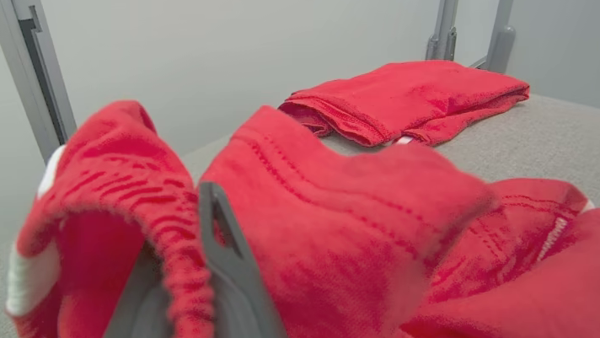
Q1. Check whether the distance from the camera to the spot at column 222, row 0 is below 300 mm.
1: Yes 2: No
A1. 2: No

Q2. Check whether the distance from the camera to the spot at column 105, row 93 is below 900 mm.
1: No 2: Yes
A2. 2: Yes

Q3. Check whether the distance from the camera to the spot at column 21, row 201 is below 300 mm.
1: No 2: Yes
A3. 1: No

